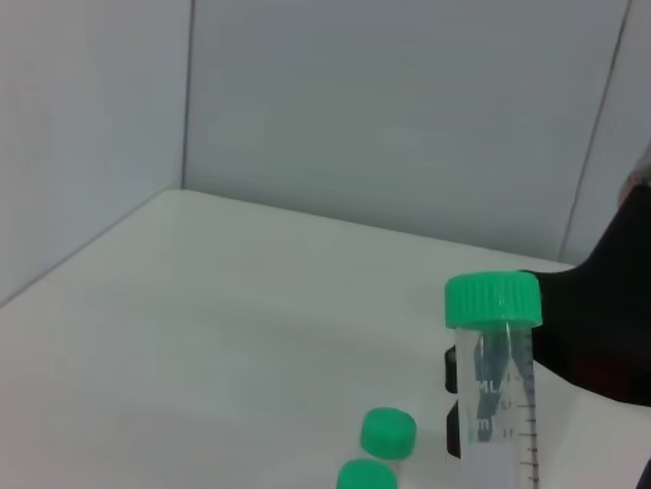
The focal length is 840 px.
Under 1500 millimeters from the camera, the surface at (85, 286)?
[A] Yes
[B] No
A
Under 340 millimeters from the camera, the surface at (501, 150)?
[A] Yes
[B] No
B
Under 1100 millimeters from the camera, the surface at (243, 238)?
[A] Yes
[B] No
A
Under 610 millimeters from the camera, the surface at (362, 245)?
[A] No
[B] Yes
A
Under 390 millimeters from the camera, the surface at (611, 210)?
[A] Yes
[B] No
B
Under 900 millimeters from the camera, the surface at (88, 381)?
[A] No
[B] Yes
B
